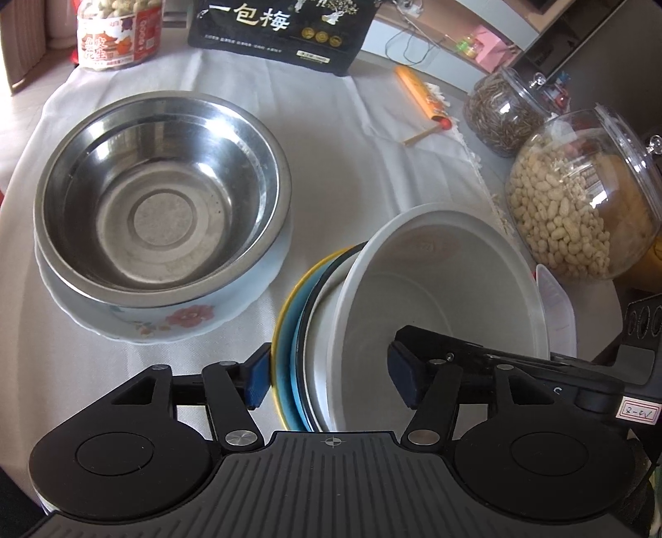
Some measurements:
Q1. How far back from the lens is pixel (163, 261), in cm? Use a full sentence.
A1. Seen from the camera, pixel (163, 261) lies at a depth of 19.8 centimeters.

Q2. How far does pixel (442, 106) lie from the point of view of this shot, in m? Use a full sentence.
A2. The estimated depth of pixel (442, 106) from the camera is 0.460 meters.

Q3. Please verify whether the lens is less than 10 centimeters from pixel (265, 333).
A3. no

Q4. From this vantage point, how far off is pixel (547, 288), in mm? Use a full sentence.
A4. In this image, the depth of pixel (547, 288) is roughly 359 millimeters.

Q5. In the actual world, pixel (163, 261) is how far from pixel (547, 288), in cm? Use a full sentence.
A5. The distance from pixel (163, 261) to pixel (547, 288) is 45.4 centimeters.

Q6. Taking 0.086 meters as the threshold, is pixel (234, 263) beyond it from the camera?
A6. yes

